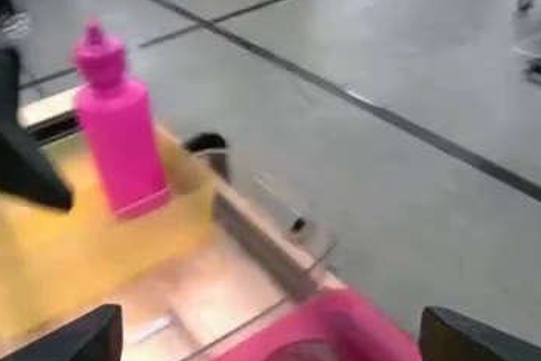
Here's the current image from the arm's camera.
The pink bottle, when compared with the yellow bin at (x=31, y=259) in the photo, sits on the right.
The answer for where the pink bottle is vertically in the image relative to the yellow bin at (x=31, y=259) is up.
